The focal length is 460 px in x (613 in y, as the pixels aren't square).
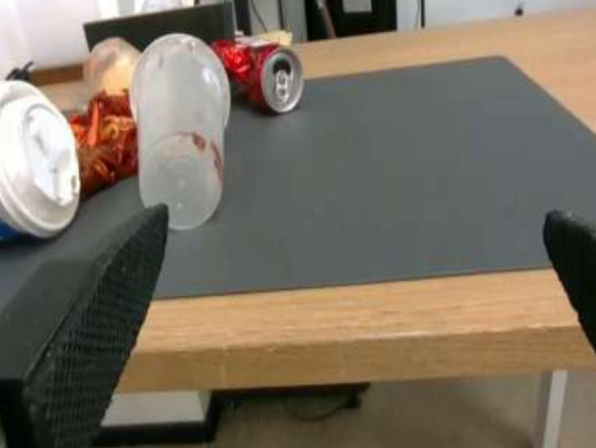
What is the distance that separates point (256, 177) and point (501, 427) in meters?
0.966

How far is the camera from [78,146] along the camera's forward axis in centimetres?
43.7

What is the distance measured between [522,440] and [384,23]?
79.37 inches

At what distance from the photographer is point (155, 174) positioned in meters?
0.313

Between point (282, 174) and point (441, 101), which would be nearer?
point (282, 174)

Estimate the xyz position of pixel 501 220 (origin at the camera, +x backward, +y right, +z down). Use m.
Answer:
(-0.272, 0.123, -0.002)

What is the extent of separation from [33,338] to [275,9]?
189.8 centimetres

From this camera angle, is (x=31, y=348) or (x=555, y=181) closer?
(x=31, y=348)

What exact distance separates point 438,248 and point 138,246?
19.6cm

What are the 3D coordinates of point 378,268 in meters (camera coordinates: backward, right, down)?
(-0.257, 0.046, 0.018)

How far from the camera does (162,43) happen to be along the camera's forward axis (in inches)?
15.65

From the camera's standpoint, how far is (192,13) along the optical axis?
2.361 feet

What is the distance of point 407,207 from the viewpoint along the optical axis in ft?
0.996

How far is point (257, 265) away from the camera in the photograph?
0.280 m

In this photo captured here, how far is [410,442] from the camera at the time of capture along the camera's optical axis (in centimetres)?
110.4

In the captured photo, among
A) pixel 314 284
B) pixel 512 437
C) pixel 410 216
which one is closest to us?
pixel 314 284

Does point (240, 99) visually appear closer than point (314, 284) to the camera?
No

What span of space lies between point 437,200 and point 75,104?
0.605 meters

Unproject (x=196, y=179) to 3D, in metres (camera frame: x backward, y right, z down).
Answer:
(-0.319, -0.070, -0.023)

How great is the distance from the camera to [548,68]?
0.494 m

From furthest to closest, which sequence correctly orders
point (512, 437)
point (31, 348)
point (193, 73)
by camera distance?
point (512, 437) > point (193, 73) > point (31, 348)

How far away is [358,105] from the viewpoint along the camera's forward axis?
0.495m

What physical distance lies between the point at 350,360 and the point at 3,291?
0.757ft
